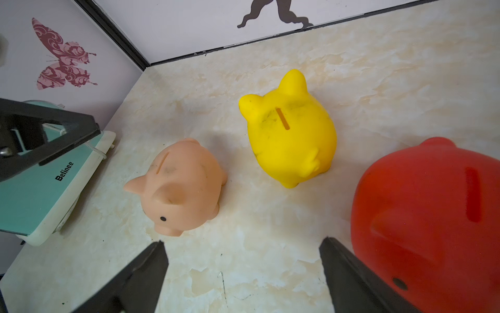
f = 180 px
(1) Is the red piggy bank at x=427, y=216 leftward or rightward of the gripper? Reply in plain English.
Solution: From what I can see, right.
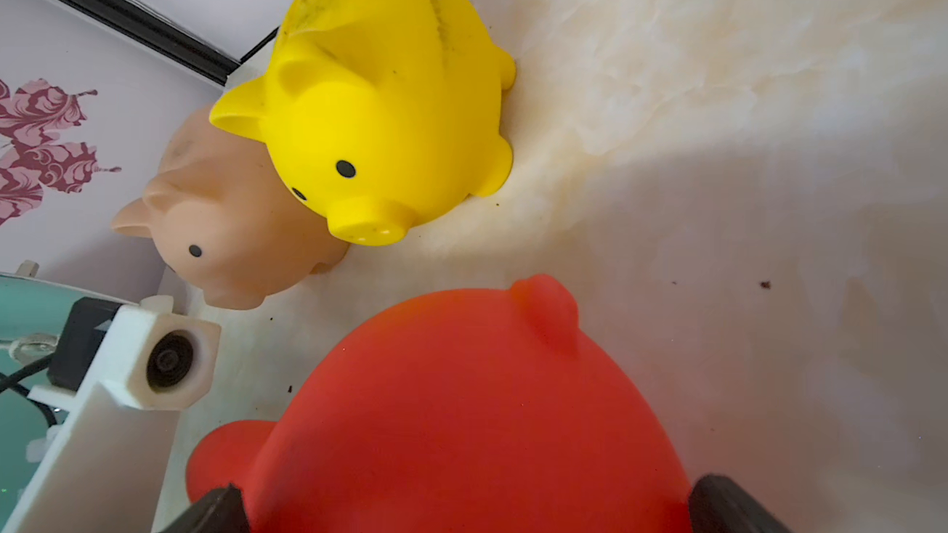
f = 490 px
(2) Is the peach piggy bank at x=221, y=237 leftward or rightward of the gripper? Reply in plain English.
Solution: From what I can see, left.
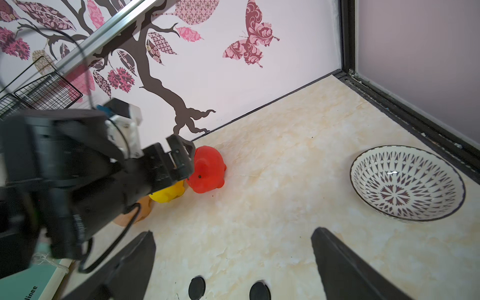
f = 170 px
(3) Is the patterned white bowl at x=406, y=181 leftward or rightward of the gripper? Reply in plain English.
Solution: From what I can see, right.
